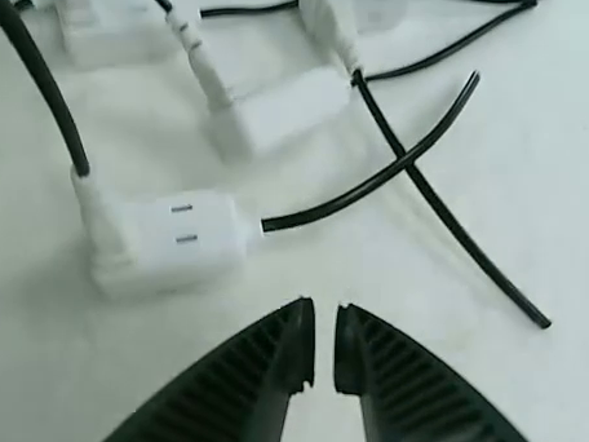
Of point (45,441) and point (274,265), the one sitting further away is point (274,265).
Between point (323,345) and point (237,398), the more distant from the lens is point (323,345).
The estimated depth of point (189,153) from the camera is 22.6 centimetres.
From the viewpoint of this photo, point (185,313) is 19.8 centimetres away.
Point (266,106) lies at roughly 20.8 centimetres from the camera.
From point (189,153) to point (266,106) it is 3.8 centimetres.
